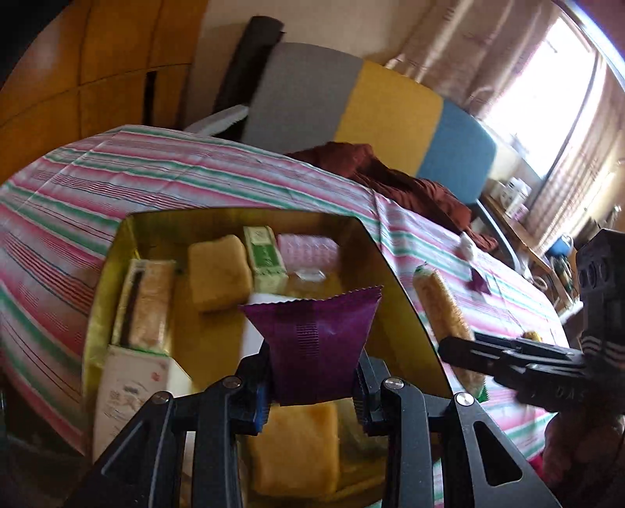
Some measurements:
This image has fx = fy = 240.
Question: From where the camera sits, does the gold tin box located at <117, 250> lie nearer than the purple snack packet located at <316, 344>? (yes/no)
Answer: No.

Question: How far is it from the cracker packet located at <441, 309> over to the gold tin box located at <117, 250> in cm? Round it. Answer in a sentence.
Answer: That's roughly 27 cm.

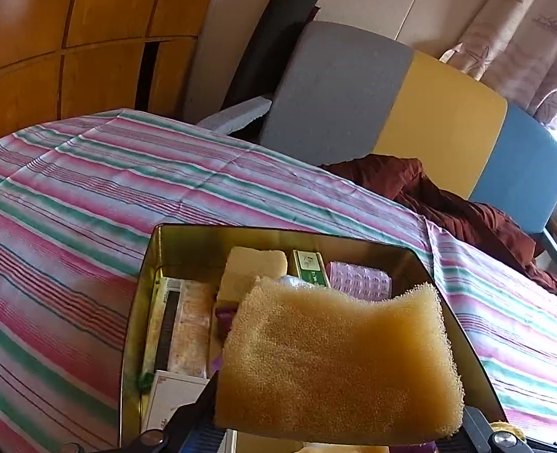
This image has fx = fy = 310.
Question: From where the camera sits, does point <534, 174> lie nearer than the gold metal tin located at <137, 301>? (yes/no)
Answer: No.

Question: How far is it from the large tan sponge located at <335, 362> over to the gold metal tin located at <137, 301> in cm? Round it. Answer in a sentence.
Answer: That's roughly 17 cm.

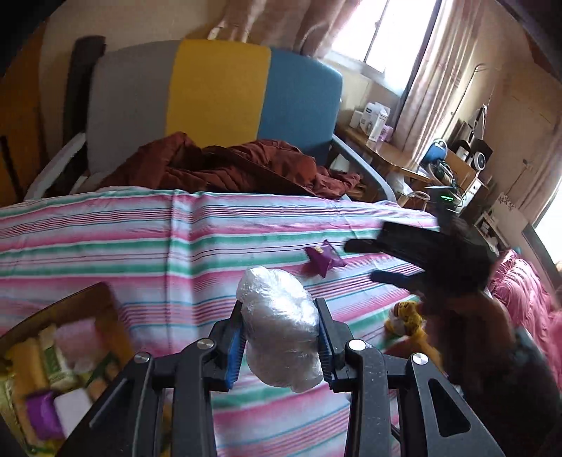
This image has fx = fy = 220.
Question: From where the camera sits, does the maroon jacket located at <218, 169> lie nearer than point <292, 383>? (yes/no)
Answer: No.

Question: How far is it from point <153, 276> over to the striped bedcover located at <141, 239> in cm? Round it. Answer in a sentence.
Answer: That's roughly 7 cm.

